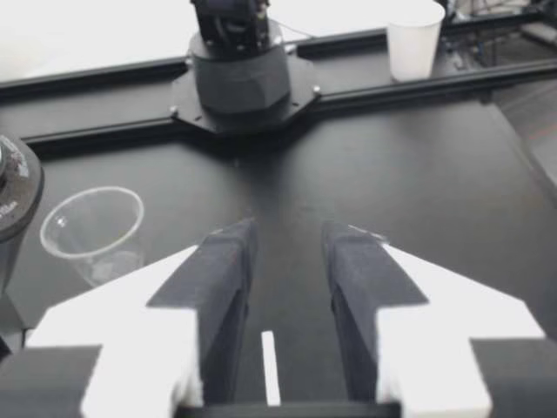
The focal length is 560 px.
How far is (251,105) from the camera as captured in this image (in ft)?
2.24

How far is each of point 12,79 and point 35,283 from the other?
0.41 meters

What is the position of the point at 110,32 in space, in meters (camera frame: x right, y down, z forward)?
(-0.307, -0.287, 0.917)

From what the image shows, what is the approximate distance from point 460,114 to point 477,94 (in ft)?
0.18

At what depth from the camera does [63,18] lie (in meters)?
0.97

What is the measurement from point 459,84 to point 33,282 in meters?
0.56

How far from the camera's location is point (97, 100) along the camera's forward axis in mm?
774

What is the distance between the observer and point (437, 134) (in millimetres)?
660

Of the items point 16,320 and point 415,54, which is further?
point 415,54

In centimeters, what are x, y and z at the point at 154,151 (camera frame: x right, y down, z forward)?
(-17.3, -6.6, 68.1)

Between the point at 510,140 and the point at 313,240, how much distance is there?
271 mm

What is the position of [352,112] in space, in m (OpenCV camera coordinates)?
(0.073, -0.119, 0.707)

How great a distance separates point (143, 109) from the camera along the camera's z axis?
74.8cm

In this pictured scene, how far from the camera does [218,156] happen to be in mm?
662

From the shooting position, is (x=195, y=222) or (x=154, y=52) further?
(x=154, y=52)

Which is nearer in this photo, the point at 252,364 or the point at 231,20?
the point at 252,364

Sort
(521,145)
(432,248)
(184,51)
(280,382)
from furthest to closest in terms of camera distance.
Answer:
1. (184,51)
2. (521,145)
3. (432,248)
4. (280,382)

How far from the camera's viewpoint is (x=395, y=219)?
0.56m

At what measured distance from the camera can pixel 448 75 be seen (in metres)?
0.74

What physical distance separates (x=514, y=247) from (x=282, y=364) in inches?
9.67

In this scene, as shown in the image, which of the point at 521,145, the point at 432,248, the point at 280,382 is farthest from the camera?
the point at 521,145

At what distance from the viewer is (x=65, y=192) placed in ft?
2.10

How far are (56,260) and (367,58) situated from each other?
1.646ft
